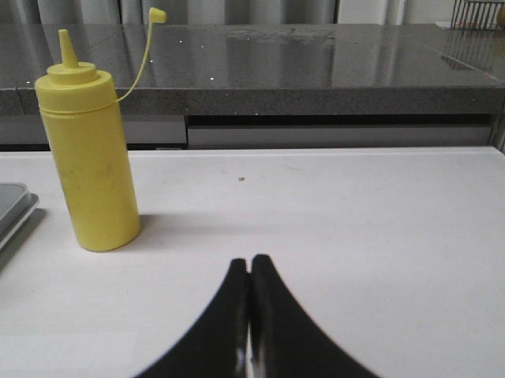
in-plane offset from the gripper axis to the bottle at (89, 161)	left: 14.1 cm and down: 3.1 cm
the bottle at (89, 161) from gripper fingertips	26.1 cm
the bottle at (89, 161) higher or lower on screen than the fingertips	higher
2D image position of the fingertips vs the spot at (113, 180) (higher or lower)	lower
